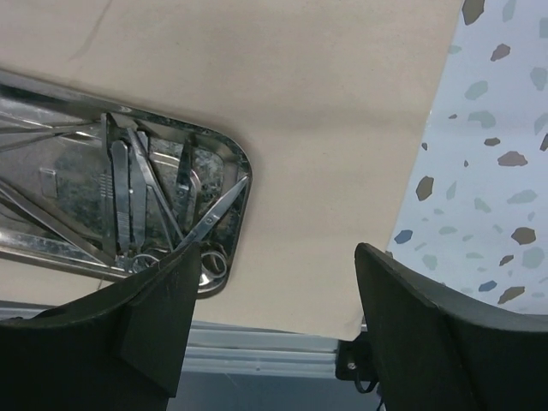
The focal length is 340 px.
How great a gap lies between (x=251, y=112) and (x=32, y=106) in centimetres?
14.9

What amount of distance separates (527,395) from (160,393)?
3.62 inches

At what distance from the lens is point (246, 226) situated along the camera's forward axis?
0.272m

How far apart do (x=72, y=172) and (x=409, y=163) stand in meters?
0.248

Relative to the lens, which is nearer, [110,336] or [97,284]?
[110,336]

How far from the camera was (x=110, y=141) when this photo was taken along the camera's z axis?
0.237m

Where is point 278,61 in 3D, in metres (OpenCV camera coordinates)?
(-0.001, -0.092, 0.205)

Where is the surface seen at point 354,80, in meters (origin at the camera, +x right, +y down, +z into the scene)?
(0.046, -0.082, 0.210)

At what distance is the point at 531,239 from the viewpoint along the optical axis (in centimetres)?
27.0

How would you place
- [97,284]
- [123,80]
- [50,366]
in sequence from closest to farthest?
[50,366], [123,80], [97,284]

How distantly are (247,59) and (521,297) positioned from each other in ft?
1.025

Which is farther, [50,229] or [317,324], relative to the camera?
[317,324]

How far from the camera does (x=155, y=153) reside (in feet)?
0.786

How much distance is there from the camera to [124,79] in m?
0.215

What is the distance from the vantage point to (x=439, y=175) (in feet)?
0.800

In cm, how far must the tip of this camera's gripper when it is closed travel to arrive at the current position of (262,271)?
15.2

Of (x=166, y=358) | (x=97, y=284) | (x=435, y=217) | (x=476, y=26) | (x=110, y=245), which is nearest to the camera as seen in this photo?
(x=166, y=358)

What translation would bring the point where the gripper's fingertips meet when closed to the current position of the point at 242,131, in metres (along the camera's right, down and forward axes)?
(-0.025, -0.072, 0.081)

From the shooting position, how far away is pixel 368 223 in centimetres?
26.6

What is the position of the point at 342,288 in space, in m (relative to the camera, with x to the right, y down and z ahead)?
(0.055, 0.070, 0.304)

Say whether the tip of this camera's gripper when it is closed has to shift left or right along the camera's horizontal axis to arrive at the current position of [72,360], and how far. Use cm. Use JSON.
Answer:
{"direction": "left", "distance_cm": 3.5}

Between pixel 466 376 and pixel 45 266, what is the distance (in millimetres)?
347

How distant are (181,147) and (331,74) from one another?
112 mm

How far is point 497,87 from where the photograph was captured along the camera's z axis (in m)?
0.210

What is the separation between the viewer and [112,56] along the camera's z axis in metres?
0.208

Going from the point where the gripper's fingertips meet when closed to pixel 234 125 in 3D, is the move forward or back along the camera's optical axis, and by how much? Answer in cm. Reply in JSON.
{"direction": "forward", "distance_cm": 7.9}

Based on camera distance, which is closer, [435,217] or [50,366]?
[50,366]
